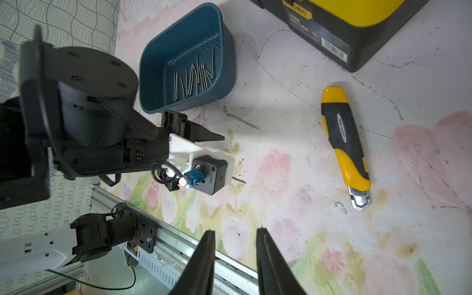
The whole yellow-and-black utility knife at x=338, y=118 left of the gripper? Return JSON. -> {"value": false}
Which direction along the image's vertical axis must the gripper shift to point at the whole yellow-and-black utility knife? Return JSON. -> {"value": "up"}
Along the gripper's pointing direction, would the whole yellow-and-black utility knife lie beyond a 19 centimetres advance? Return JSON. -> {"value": false}
